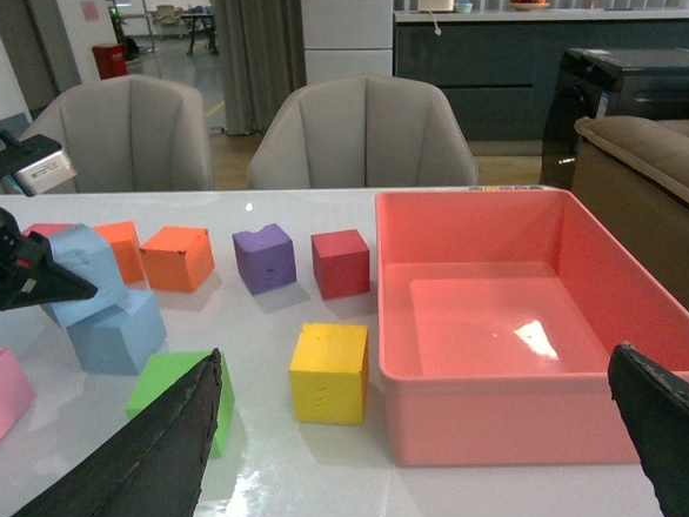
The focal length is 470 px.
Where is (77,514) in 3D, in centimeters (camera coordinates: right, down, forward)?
(-3.5, 3.3, 6.2)

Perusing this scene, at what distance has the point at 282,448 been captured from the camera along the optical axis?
0.39 metres

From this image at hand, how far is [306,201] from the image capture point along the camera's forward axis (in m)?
0.83

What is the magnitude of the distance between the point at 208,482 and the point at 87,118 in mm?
962

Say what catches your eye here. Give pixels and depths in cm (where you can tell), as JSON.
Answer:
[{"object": "held block", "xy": [82, 267], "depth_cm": 40.8}, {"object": "red bin", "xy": [546, 378]}]

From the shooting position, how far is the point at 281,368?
18.66 inches

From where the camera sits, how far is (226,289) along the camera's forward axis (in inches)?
23.63

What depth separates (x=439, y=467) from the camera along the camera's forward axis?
36.9 cm

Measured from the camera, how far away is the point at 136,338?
463 millimetres

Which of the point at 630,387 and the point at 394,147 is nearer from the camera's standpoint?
the point at 630,387

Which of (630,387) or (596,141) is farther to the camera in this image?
(596,141)

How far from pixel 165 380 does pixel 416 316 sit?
278 millimetres

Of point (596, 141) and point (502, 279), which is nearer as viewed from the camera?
point (502, 279)

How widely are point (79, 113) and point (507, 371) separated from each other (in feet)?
3.45

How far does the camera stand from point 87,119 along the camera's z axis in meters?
1.05

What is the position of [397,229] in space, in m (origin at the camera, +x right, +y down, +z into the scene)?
(0.070, -0.038, 0.609)

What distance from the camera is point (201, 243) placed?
0.60 metres

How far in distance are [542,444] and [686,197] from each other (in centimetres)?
105.4
